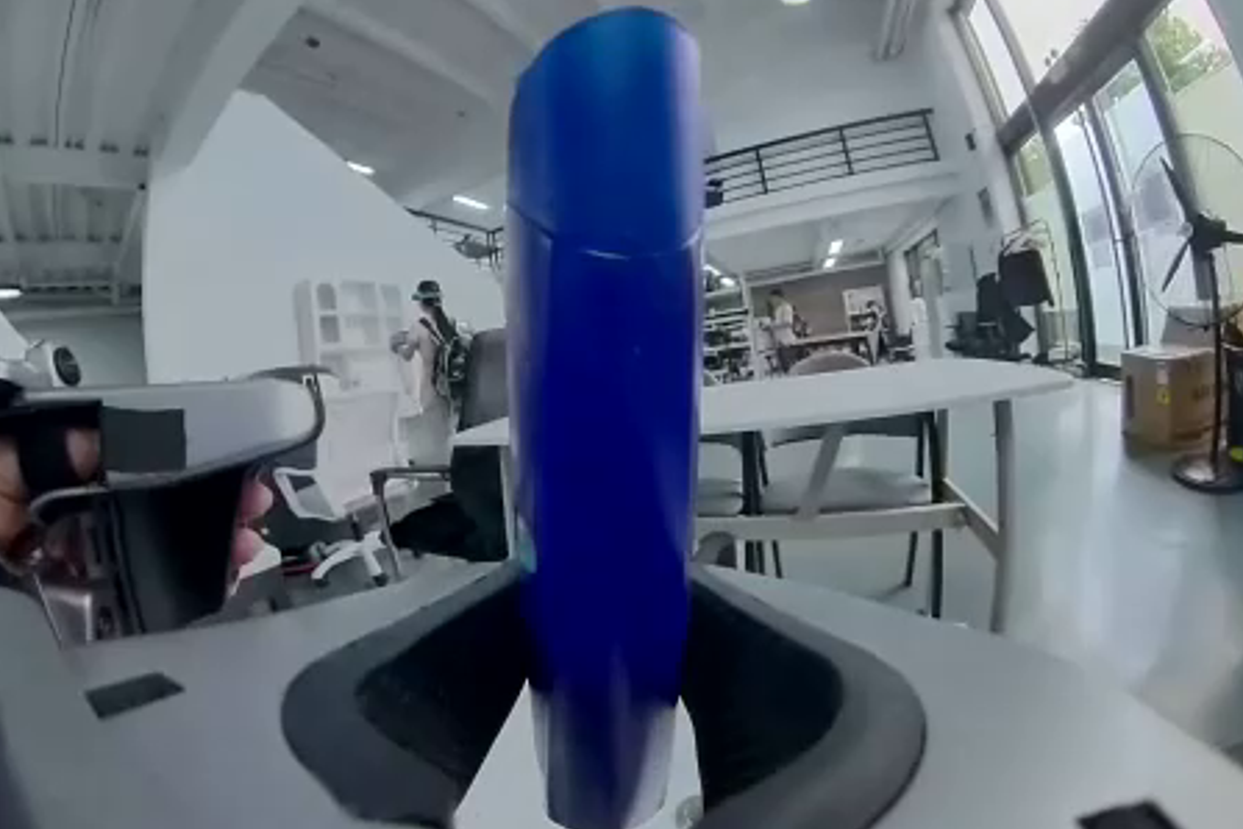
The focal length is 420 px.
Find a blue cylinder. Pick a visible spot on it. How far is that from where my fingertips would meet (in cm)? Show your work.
Where the fingertips would meet: at (583, 561), depth ≈ 10.7 cm
Blue cylinder: at (604, 118), depth ≈ 6.2 cm
Ahead = object depth - fingertip depth = 6.2 - 10.7 = -4.5 cm
Right of the fingertips ≈ 0.6 cm
Down from the fingertips ≈ -9.3 cm
Total distance = √(ahead² + right² + down²) = √((-4.5)² + 0.6² + (-9.3)²) = 10.3 cm
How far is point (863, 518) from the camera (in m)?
0.80
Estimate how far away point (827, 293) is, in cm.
614.4
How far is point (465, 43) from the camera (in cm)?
509.9
